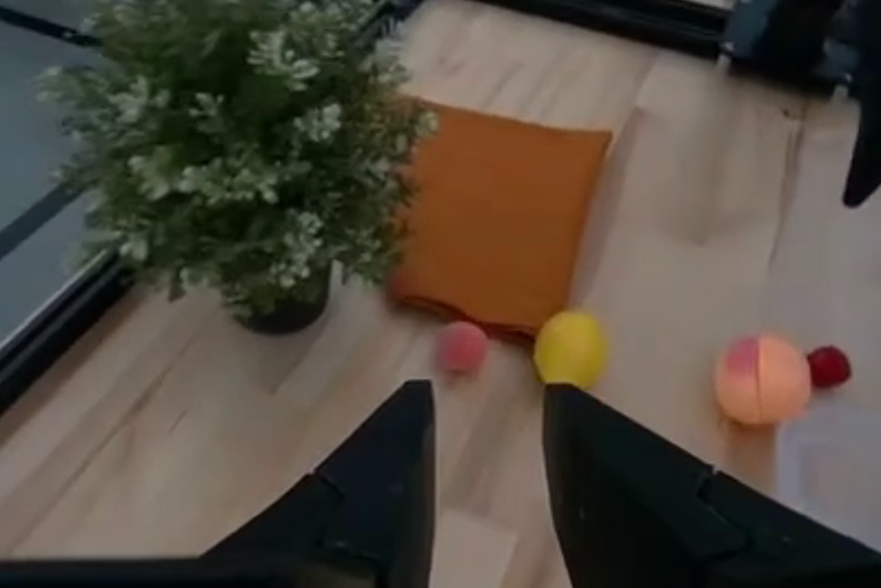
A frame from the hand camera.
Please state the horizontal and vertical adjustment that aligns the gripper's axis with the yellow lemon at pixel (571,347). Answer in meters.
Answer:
right: 0.072m, down: 0.112m
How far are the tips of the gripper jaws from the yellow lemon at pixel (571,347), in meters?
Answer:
0.314m
